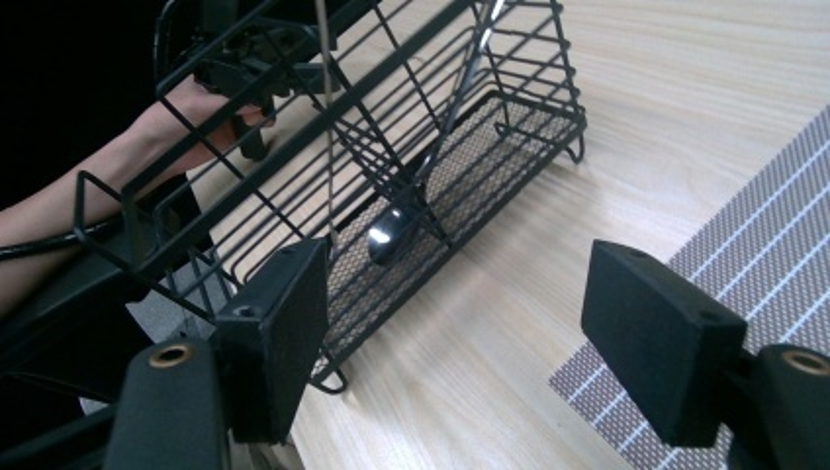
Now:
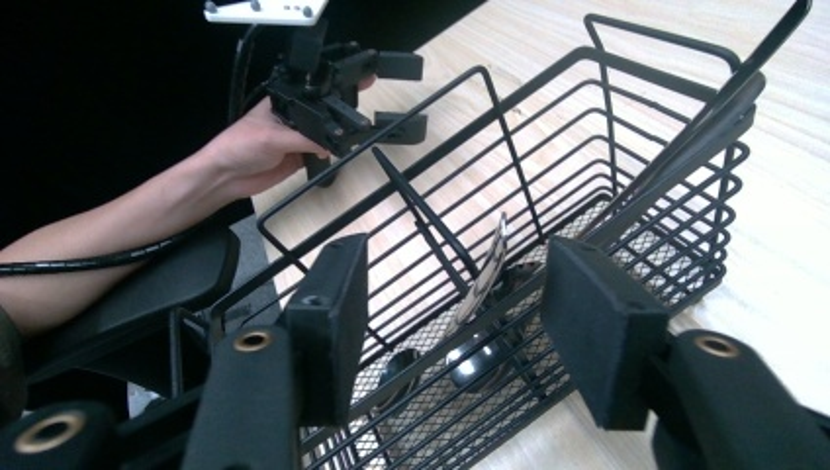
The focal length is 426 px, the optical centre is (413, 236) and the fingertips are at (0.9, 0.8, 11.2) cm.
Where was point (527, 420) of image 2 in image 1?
[438, 264]
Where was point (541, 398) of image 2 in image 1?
[450, 245]
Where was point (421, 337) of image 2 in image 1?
[343, 235]
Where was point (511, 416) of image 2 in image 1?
[423, 267]
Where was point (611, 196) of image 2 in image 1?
[499, 94]
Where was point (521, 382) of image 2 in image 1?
[431, 238]
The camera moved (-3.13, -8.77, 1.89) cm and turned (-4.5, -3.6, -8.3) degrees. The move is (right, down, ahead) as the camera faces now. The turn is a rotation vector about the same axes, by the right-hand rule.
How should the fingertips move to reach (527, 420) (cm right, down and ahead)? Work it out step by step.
In image 1: (438, 264)
Lens distortion: small
Corrected for the turn = (438, 264) rotated by (4.5, 3.6, 8.3) degrees = (463, 236)
Disparity in y = 236 - 420 = -184 px
Pixels from centre = 236 - 236 = 0 px
Depth = (focal length · move down - pixels from centre · move ahead) / disparity = (426 · (-8.77) - 0 · 1.89) / (-184) = (-3736.02 - 0) / (-184) = -3736.02 / (-184) = 20.3 cm
Right of the camera = (x - centre x) · depth / focal length = (527 - 413) · 20.3 / 426 = 5.4 cm
Down from the camera = (y - centre y) · depth / focal length = (420 - 236) · 20.3 / 426 = 8.8 cm
From the fingertips = (right, down, depth) - fingertips = (5.4, 8.8, 20.3) - (0.9, 0.8, 11.2) = (4.5, 8.0, 9.1) cm
If I closed now, would that point be between the fingertips? no
